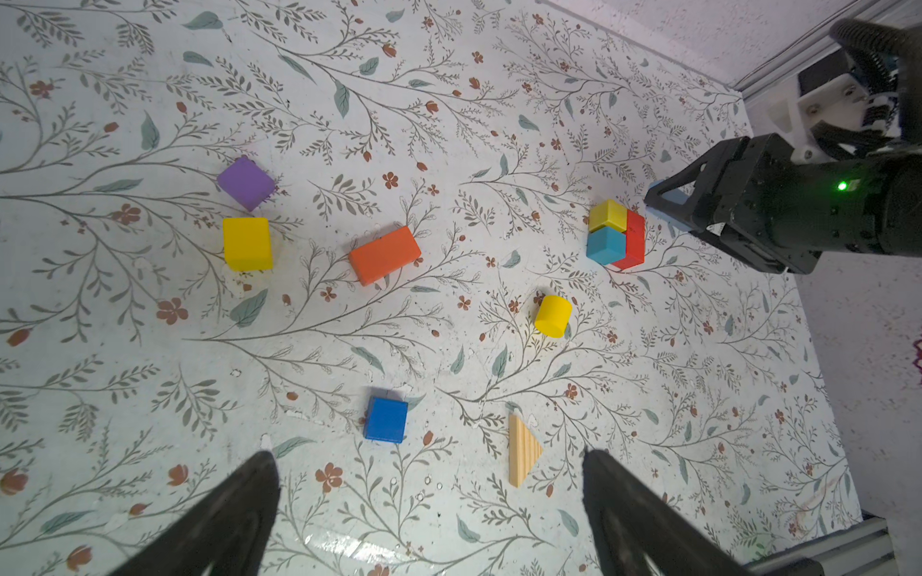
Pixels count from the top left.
The horizontal direction the yellow cube @ 248,246 must move in the image to reach the yellow cylinder is right.
From the jaws, the purple block @ 245,181 is off to the left as seen in the photo.
Moving the purple block @ 245,181 over to the blue cube @ 385,423 requires a horizontal shift in the frame to the right.
The answer for where the purple block @ 245,181 is vertically in the image relative to the blue cube @ 385,423 is up.
The blue cube @ 385,423 is the target; the vertical direction the yellow cylinder needs to travel in the image is down.
